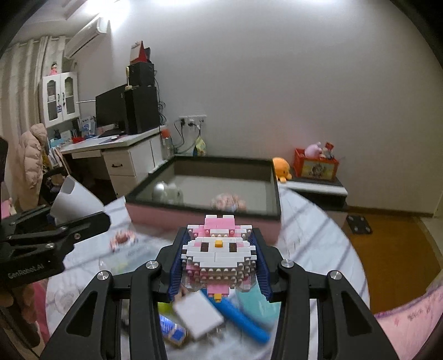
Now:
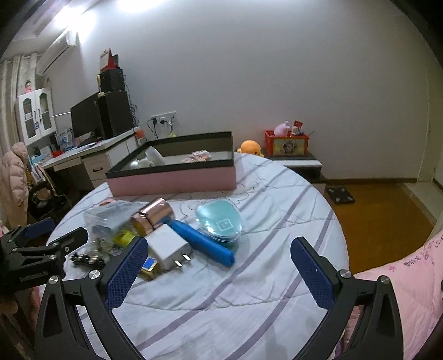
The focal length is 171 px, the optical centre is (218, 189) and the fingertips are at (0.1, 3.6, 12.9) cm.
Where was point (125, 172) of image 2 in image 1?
[148, 203]
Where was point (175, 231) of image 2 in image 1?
[209, 302]
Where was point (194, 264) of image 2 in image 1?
[226, 339]
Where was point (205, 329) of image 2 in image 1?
out of view
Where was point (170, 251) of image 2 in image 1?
[203, 327]
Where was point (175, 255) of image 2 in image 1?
[208, 330]
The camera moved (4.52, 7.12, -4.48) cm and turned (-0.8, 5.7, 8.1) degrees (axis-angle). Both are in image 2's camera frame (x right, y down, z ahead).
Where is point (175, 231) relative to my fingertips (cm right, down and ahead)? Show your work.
Match in image 1: (209, 302)
Lens distortion: too large to triangulate
Estimated depth ≈ 21.1 cm
Right of the camera ≈ -5.5 cm
Down from the camera ≈ 5.3 cm
From the fingertips = (right, down, depth) - fingertips = (-5.5, 5.3, 21.1) - (0.1, 3.6, 12.9) = (-5.6, 1.7, 8.2) cm
Between the fingers? no
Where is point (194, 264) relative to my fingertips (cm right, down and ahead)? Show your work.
Match in image 1: (226, 339)
Lens distortion: too large to triangulate
Estimated depth ≈ 17.9 cm
Right of the camera ≈ -2.7 cm
Down from the camera ≈ 8.4 cm
From the fingertips = (right, down, depth) - fingertips = (-2.7, 8.4, 17.9) - (0.1, 3.6, 12.9) = (-2.8, 4.8, 5.0) cm
Between the fingers? no
